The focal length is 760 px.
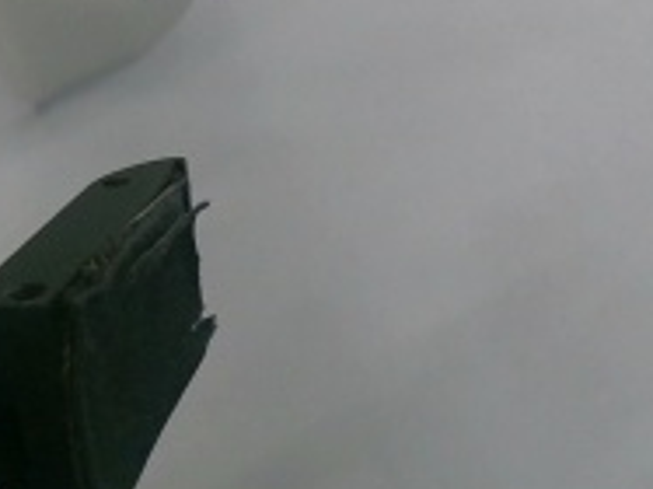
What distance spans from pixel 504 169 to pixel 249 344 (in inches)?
2.99

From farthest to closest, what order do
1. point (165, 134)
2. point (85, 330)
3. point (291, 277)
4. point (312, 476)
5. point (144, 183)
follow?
point (165, 134) > point (291, 277) > point (312, 476) > point (144, 183) > point (85, 330)

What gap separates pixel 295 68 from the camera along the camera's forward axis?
20.6 cm

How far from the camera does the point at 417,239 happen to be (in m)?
0.176

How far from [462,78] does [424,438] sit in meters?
0.100

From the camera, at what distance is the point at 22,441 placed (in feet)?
0.253

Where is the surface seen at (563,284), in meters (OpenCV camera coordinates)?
(0.055, 0.009, 0.169)

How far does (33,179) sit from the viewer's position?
0.187 meters

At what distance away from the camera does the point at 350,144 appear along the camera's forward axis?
0.628 ft

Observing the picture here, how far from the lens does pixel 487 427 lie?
0.152 meters

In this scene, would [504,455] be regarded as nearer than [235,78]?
Yes

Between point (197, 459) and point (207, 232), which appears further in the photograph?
point (207, 232)

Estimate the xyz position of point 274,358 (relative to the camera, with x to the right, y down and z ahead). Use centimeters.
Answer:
(-1.0, 2.4, 16.1)

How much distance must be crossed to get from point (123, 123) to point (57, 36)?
0.082 feet

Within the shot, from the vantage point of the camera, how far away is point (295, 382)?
6.23 inches

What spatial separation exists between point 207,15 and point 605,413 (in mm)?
149

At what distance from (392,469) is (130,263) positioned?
0.272 ft

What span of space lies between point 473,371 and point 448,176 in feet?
0.169

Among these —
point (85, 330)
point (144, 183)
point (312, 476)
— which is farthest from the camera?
point (312, 476)

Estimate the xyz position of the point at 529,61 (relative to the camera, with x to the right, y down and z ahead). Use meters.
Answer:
(0.057, -0.051, 0.206)

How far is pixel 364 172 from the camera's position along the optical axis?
0.187 m

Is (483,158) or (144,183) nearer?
(144,183)

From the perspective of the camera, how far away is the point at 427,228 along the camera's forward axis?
6.99 inches
